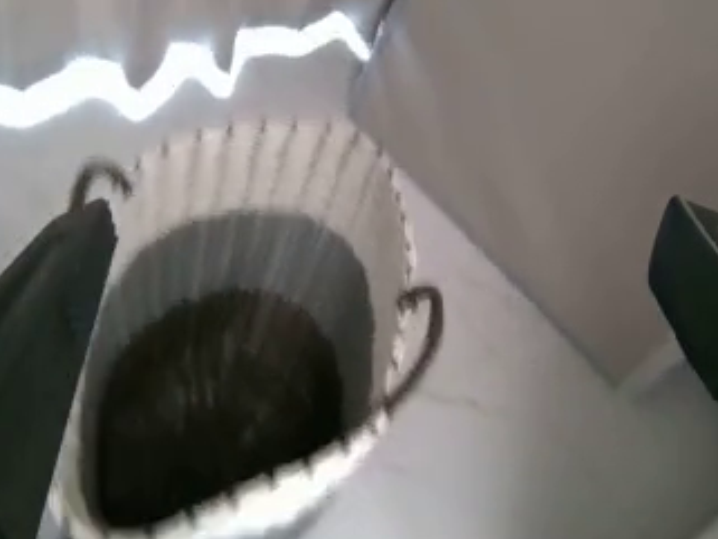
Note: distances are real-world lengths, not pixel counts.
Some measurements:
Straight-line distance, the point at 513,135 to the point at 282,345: 57.7 cm.
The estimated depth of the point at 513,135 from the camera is 132.1 cm.
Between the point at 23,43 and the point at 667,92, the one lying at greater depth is the point at 23,43.
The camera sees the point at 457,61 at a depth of 137.0 cm.
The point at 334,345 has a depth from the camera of 106.1 cm.
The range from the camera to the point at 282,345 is 111.1 cm.
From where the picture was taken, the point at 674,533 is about 117.2 cm away.
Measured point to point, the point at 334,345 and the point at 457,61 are 63.5 cm apart.
